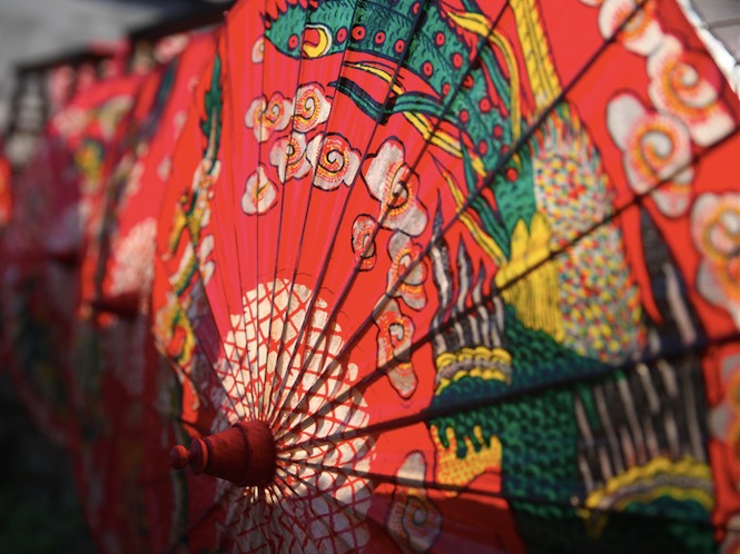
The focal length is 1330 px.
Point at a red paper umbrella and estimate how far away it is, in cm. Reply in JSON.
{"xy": [56, 248], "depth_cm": 282.5}
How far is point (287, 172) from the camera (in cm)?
157.3
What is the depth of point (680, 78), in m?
1.234
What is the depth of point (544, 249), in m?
1.300
